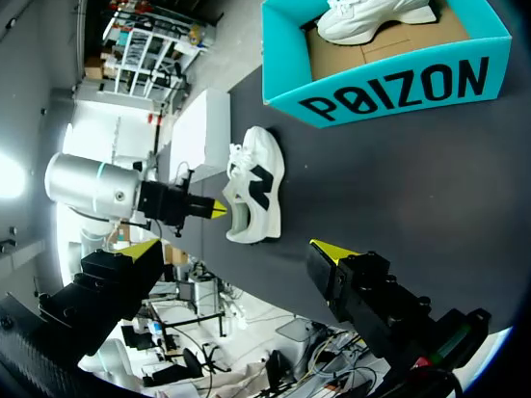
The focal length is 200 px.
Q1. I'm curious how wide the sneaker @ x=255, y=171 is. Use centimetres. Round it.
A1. 12 cm

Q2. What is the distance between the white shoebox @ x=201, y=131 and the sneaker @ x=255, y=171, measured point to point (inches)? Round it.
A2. 11 in

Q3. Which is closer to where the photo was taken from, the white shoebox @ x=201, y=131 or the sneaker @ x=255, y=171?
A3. The sneaker

